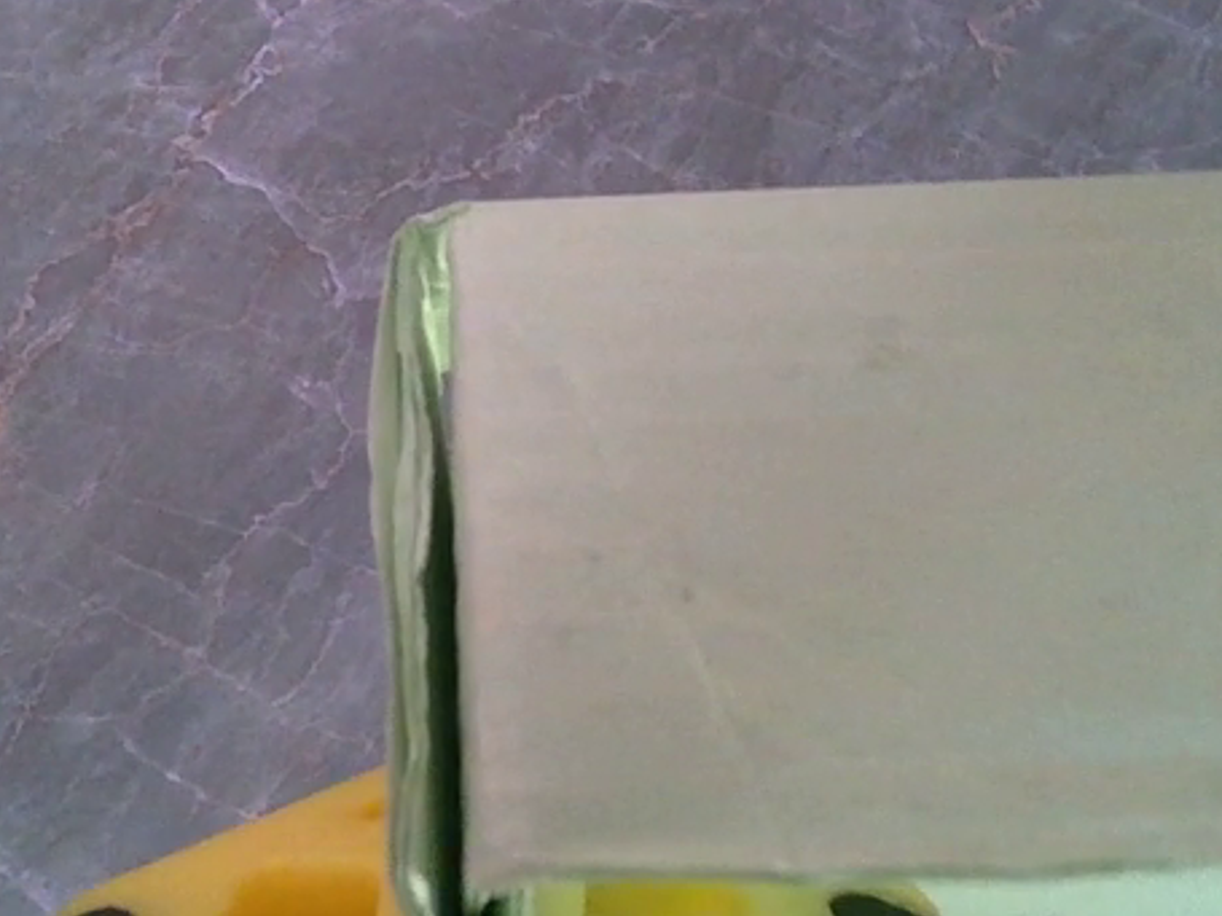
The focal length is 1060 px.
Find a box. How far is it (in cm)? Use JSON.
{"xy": [841, 530], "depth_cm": 5.2}
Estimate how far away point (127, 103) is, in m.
0.189
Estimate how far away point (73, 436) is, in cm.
16.2
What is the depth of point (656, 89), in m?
0.192
